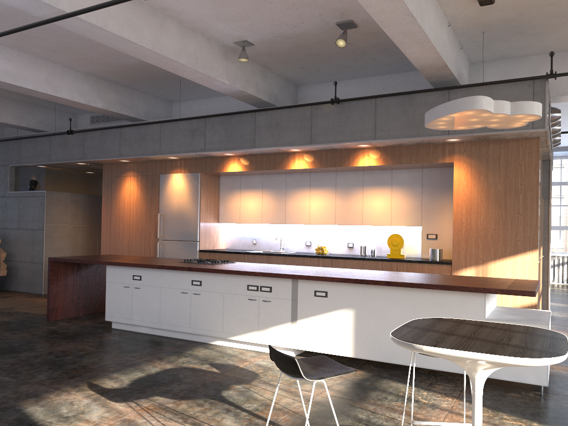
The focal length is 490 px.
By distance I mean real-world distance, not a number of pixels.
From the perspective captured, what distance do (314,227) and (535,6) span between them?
4.75 metres

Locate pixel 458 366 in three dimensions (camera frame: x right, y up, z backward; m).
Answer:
(1.48, -1.37, -4.73)

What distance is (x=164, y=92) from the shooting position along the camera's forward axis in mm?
9241

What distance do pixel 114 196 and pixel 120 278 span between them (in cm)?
356

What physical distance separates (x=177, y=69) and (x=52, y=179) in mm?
5784

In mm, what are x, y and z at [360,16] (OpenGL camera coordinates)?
(647, 2426, -5762)

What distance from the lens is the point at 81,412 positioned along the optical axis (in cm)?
384

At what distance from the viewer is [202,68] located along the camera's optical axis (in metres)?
6.36

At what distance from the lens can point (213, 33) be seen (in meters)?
6.33

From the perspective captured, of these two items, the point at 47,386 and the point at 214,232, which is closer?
the point at 47,386

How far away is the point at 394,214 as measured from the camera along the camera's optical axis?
779 cm

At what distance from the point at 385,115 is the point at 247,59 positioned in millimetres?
2034

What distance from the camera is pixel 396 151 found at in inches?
285

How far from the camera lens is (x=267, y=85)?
775 cm

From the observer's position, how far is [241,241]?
942 centimetres

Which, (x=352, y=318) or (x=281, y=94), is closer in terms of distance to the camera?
(x=352, y=318)

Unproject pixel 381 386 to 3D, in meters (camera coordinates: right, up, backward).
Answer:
(0.73, -1.53, -4.63)

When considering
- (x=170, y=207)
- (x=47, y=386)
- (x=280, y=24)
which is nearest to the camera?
(x=47, y=386)

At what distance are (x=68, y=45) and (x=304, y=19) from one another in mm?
3443

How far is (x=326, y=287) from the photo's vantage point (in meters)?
5.39

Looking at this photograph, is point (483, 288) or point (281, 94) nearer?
point (483, 288)

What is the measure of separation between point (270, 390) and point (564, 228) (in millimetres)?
12804

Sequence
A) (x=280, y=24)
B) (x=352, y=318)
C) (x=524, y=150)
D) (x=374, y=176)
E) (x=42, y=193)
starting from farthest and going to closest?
(x=42, y=193) → (x=374, y=176) → (x=524, y=150) → (x=280, y=24) → (x=352, y=318)
